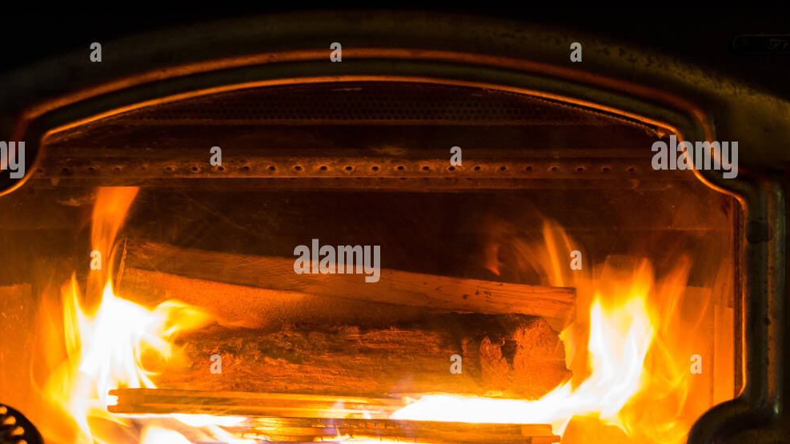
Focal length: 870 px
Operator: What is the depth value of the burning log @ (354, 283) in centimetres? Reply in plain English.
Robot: The burning log @ (354, 283) is at a depth of 69.6cm.
